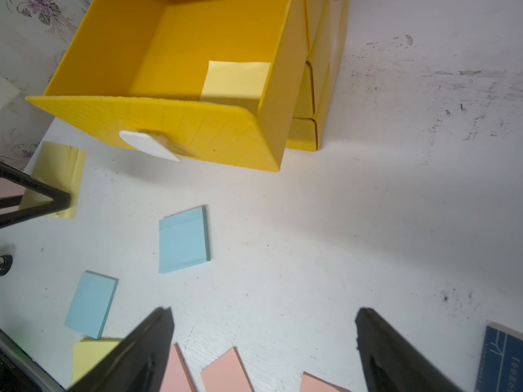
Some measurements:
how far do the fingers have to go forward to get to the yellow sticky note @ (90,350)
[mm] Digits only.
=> 125
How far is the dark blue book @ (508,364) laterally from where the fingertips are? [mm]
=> 221 to the right
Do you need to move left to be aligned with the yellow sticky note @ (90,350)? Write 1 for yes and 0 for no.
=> 1
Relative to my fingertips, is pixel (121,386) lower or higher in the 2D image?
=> lower
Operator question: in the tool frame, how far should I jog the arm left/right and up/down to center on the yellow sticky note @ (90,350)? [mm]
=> 244 to the left / 240 down
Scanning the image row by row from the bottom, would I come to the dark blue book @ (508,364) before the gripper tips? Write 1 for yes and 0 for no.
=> 1
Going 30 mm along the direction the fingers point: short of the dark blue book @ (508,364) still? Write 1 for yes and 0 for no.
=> 1
